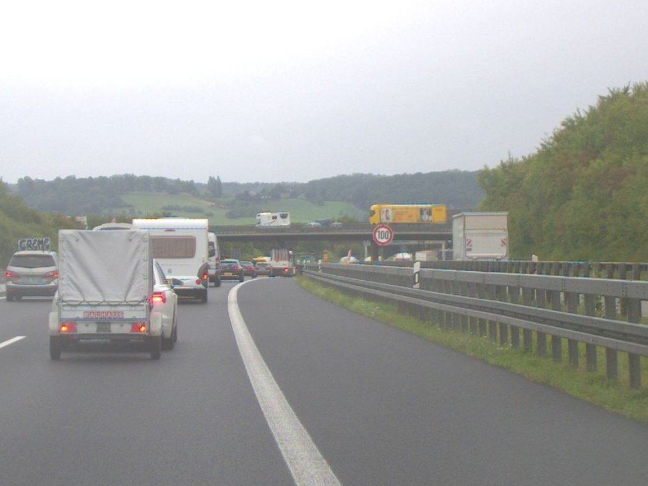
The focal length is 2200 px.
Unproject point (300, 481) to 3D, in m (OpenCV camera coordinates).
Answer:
(-0.15, 1.55, 14.38)

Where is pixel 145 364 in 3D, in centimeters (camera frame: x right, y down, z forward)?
(-237, 161, 2919)

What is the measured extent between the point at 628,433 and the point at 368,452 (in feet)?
9.45

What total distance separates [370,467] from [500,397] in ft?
24.0

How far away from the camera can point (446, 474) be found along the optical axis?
1510 centimetres

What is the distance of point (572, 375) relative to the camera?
26082mm

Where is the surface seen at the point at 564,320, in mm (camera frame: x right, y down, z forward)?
(3124, 1003, 28780)

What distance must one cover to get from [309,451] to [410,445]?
986mm

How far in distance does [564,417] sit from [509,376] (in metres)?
6.41

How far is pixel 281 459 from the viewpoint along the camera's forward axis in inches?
629

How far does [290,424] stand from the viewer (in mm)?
19074

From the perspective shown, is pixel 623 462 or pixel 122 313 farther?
pixel 122 313

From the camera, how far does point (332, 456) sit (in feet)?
53.0

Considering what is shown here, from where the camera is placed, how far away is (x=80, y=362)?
29.2 meters

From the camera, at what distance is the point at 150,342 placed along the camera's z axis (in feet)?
98.9

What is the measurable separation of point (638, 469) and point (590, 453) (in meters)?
0.98

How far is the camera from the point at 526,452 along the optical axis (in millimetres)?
16637

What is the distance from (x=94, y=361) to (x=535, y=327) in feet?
25.5

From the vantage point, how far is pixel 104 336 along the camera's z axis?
3022 cm
